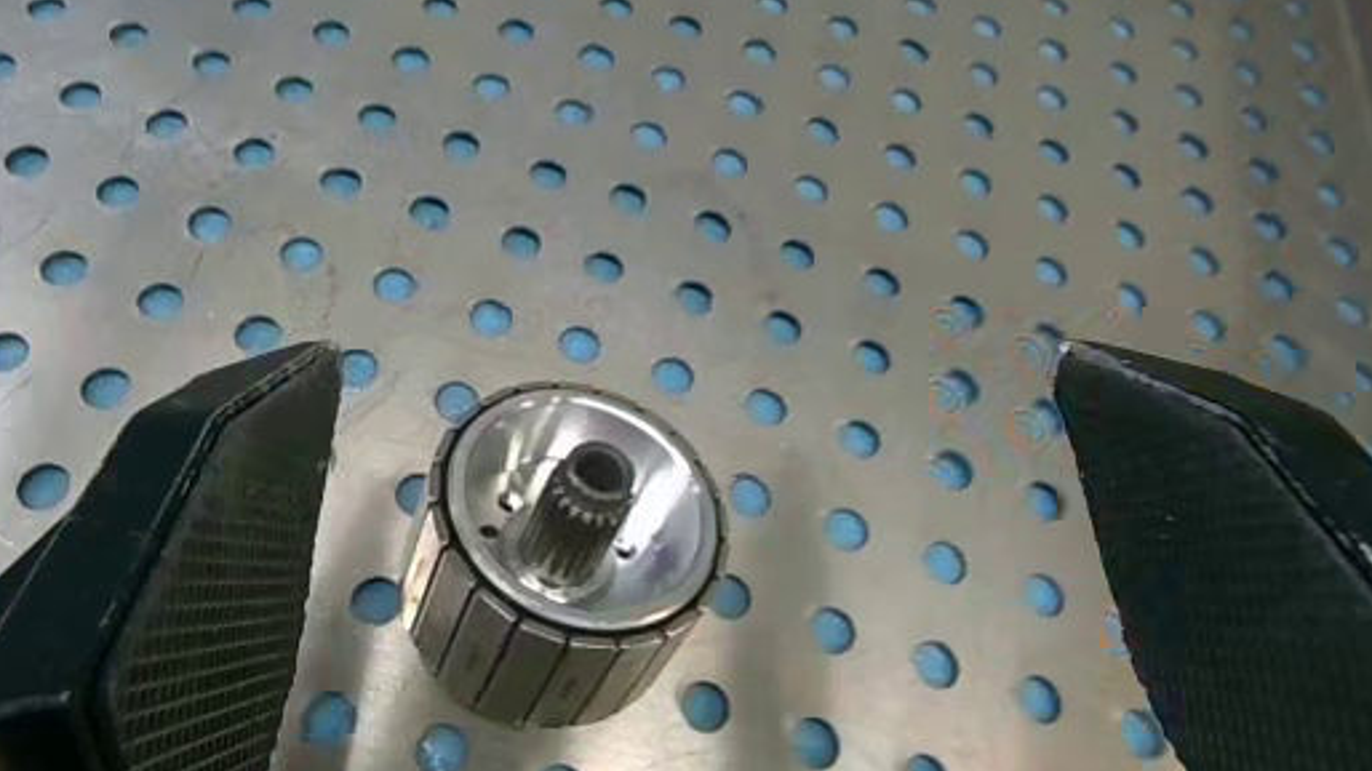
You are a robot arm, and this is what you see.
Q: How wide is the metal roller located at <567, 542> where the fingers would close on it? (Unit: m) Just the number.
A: 0.035
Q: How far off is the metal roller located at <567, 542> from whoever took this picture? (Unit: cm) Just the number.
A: 11.5
